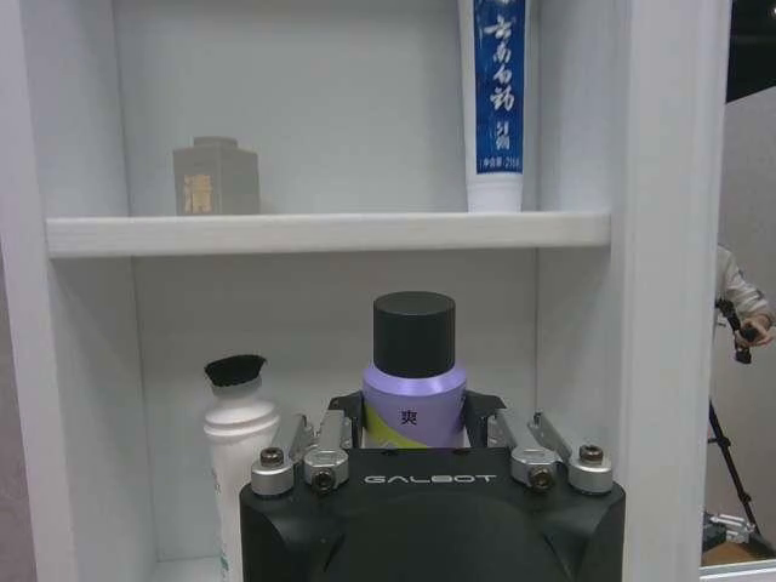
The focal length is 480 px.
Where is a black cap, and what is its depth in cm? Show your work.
Position in the image: (235, 370)
Opposite edges: (209, 377), (264, 363)
Apparent size = √((264 - 209)² + (377 - 363)²) = 57 px
True size ≈ 2.9 cm
Depth = focal length · true size / apparent size = 480 · 2.9 / 57 = 24.4 cm
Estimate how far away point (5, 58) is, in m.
0.19
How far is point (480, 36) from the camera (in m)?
0.27
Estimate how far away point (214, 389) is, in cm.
25.1
